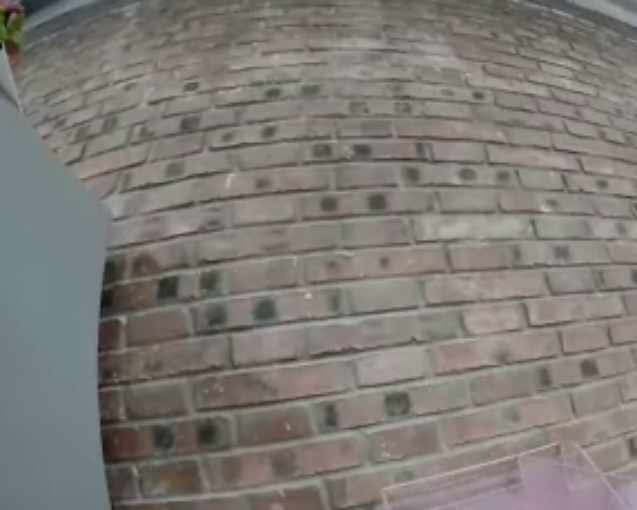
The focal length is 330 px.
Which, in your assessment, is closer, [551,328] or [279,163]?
[551,328]

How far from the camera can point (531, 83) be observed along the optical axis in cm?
75.7

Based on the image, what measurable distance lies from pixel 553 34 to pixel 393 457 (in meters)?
1.296

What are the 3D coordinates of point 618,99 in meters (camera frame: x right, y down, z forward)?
(0.819, -0.548, 0.747)

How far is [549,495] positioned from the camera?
0.355 metres

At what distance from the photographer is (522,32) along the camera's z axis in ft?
2.858

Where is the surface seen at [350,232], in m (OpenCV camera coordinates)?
(0.053, -0.038, 0.598)

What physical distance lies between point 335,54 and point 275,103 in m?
0.206

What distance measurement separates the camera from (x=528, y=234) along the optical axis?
56.7 centimetres

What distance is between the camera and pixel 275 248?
60.1 centimetres

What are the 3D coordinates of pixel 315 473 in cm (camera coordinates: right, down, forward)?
(-2.6, 30.9, 44.2)

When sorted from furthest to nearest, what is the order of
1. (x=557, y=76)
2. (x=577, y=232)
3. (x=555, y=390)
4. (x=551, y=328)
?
(x=557, y=76)
(x=577, y=232)
(x=551, y=328)
(x=555, y=390)

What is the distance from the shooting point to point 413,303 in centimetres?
53.1

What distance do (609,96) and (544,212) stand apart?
1.892ft

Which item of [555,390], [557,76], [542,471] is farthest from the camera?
[557,76]

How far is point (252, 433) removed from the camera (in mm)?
480

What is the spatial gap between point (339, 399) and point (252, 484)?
182 millimetres

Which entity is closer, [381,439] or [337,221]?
[381,439]

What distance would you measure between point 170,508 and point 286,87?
801mm

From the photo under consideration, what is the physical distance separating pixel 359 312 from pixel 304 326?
0.089m

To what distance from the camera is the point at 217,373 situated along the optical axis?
526 mm

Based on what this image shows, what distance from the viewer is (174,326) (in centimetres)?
56.6

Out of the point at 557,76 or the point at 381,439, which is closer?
the point at 381,439
